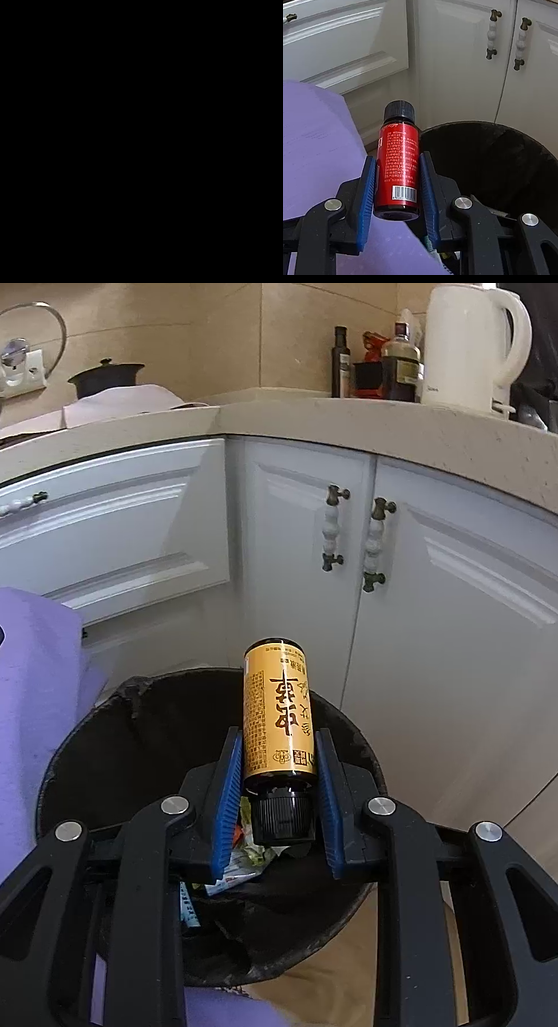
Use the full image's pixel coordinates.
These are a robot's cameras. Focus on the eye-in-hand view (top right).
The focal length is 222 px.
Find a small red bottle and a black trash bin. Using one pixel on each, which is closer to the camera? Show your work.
Small red bottle: at (399, 164), depth: about 10.8 cm
Black trash bin: at (532, 154), depth: about 29.7 cm
Depths: 10.8 < 29.7
Closer: small red bottle
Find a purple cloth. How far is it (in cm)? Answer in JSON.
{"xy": [293, 124], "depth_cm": 25.1}
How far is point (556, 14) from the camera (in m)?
0.310
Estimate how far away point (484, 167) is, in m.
0.365
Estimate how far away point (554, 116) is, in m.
0.402
